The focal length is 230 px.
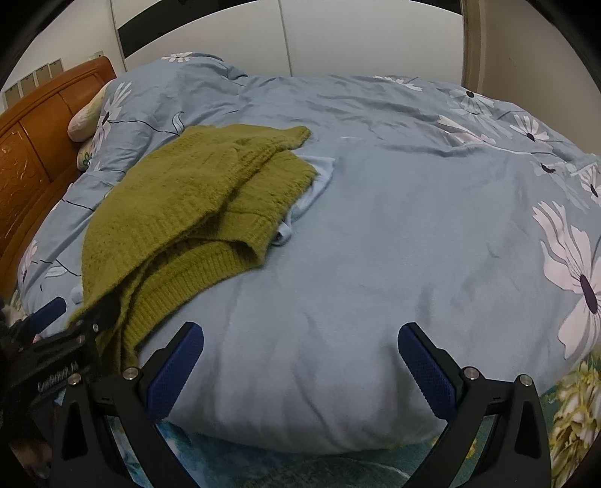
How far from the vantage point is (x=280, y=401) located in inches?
4.67

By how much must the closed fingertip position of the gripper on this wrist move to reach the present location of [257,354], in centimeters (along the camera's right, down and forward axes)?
(-2.9, 2.7, 1.0)

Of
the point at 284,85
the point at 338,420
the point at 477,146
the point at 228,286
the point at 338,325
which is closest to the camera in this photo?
the point at 338,420

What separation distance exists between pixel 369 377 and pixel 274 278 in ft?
0.33

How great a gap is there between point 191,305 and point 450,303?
0.19 metres

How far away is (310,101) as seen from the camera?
0.48 metres

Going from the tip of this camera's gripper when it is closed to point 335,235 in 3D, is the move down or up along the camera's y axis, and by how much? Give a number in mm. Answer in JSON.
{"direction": "up", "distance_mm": 55}

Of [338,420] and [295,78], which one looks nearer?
[338,420]

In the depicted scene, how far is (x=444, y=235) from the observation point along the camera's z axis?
0.553ft

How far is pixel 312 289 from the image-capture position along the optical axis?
16.3 centimetres

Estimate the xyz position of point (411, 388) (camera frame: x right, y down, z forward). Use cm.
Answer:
(6.4, 7.5, 10.6)

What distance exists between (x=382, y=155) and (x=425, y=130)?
199 mm

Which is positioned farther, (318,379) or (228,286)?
(228,286)

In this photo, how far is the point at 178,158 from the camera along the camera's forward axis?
251mm

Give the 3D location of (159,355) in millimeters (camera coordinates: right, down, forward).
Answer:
(-58, 40, 76)

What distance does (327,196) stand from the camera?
222mm

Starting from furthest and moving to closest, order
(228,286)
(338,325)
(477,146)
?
(477,146), (228,286), (338,325)

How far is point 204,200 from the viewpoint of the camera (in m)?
0.17

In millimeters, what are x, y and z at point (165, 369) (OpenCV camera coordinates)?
(-51, 43, 70)

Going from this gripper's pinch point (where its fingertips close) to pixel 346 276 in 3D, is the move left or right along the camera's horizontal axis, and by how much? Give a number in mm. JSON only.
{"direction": "right", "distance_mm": 33}

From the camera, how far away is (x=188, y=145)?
34.5cm

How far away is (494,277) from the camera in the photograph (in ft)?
0.43

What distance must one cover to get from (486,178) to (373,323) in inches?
9.41

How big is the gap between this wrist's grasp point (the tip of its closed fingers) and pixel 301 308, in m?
0.03

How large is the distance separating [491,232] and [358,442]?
201 mm

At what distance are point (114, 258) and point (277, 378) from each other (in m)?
0.16

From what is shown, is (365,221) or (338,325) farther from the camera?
(365,221)
